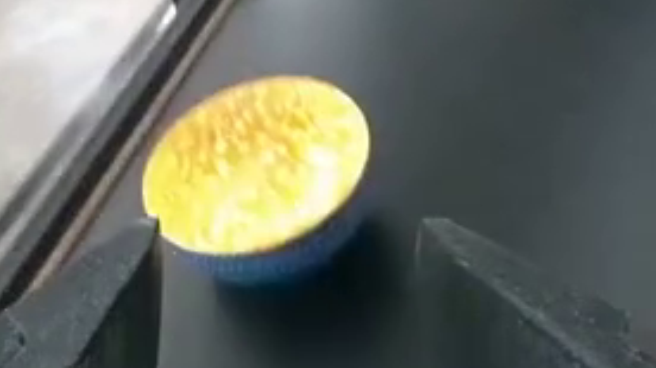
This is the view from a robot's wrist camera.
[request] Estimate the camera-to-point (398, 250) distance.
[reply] 40.2 cm
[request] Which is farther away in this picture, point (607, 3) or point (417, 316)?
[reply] Point (607, 3)
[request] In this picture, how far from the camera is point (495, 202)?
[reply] 40.7 cm
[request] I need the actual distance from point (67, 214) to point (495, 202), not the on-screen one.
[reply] 25.8 cm
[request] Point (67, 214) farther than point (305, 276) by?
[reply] 7.0 cm
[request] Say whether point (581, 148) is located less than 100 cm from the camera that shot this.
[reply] Yes
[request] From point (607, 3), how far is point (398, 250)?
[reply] 21.1 cm
